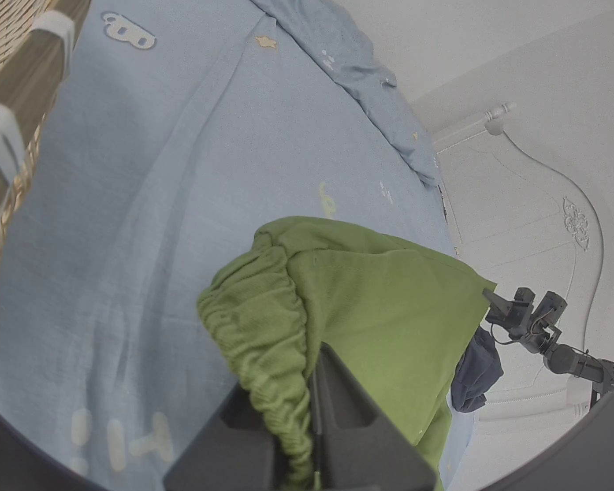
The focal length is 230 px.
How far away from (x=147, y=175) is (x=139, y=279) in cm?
5.5

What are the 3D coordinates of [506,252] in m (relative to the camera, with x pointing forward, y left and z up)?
(0.771, -0.820, -0.048)

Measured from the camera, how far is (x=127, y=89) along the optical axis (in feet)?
0.315

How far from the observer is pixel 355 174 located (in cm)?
30.6

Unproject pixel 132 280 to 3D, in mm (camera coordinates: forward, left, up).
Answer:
(87, 78, -18)

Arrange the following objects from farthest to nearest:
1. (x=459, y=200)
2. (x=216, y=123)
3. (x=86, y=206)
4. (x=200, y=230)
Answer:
1. (x=459, y=200)
2. (x=216, y=123)
3. (x=200, y=230)
4. (x=86, y=206)

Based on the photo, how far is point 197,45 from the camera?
0.473 ft

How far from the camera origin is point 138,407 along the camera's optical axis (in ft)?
0.239

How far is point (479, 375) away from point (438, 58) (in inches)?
67.60

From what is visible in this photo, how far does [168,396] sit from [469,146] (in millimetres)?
1402

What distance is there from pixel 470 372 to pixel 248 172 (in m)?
0.596

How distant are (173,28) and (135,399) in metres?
0.264

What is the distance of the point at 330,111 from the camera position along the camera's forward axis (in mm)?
311

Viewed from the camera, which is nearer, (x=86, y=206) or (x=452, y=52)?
(x=86, y=206)

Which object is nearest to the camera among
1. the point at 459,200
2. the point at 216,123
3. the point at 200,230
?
the point at 200,230

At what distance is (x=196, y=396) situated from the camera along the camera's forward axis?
3.73 inches

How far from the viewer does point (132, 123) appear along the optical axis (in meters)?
0.098

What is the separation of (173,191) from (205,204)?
0.020 metres

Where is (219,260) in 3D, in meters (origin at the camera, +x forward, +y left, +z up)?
(0.125, 0.049, -0.009)

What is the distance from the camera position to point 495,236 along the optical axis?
82.0 centimetres

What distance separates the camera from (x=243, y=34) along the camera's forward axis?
200mm

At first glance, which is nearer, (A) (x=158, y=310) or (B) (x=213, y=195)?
(A) (x=158, y=310)
